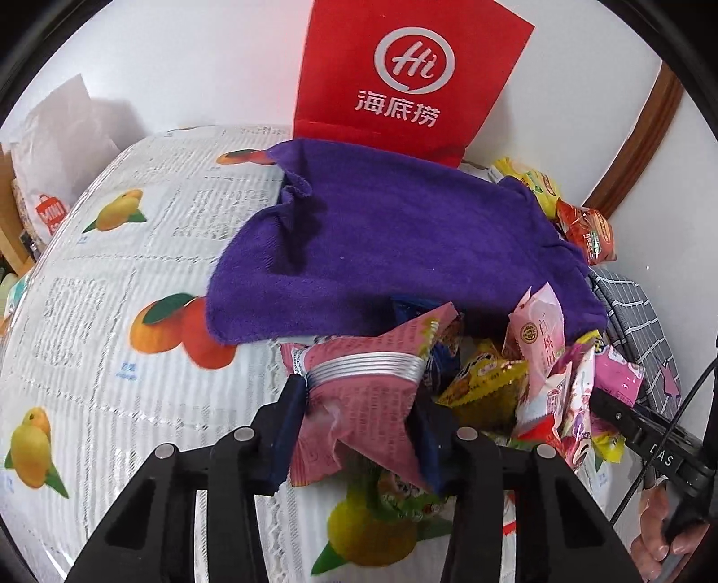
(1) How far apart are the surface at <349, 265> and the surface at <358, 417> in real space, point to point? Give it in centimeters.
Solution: ~13.3 cm
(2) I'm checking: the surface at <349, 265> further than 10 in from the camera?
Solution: No
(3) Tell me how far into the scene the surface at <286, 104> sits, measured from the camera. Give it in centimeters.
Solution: ~31.8 cm
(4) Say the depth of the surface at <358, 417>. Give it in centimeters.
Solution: ~9.1 cm
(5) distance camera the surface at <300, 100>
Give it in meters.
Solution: ~0.234 m
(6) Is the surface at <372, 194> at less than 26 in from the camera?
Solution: Yes
